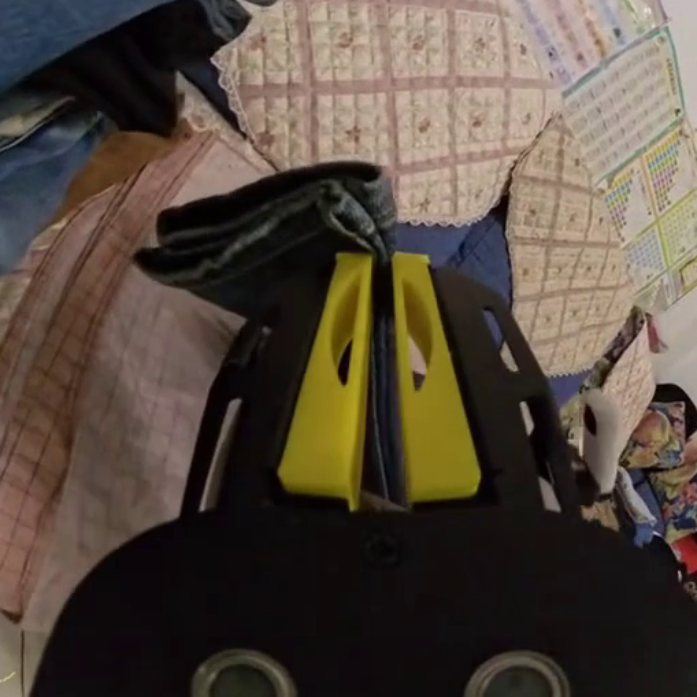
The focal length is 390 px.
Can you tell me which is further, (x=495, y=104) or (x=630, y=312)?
(x=630, y=312)

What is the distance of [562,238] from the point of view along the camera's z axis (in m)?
1.434

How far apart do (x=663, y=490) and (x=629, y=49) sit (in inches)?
156.60

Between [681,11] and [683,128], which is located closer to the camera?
[681,11]

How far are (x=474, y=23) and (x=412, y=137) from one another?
425mm

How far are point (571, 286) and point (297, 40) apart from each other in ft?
5.097

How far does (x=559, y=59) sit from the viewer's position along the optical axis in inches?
52.48

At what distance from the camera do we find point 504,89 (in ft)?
3.227

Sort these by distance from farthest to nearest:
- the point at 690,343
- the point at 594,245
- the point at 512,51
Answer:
1. the point at 690,343
2. the point at 594,245
3. the point at 512,51

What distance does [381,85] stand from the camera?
844 millimetres

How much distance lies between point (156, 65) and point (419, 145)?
87.0cm

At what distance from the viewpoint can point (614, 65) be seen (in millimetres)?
1324

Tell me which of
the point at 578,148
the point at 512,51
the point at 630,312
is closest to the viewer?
the point at 512,51

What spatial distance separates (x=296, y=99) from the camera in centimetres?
80.0

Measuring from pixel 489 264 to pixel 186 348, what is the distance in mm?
1239

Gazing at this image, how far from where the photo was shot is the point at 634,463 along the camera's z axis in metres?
3.268

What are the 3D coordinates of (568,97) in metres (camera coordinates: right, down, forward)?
(1.149, -1.246, 1.480)

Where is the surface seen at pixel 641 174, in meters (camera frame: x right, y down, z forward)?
(1.921, -1.032, 1.858)

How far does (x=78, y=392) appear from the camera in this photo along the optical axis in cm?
34.6

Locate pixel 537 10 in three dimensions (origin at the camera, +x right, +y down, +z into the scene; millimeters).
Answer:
(863, -1503, 1149)

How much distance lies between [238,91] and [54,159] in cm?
57.0

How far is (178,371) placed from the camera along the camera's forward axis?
46.8cm

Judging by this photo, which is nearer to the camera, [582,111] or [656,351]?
[582,111]
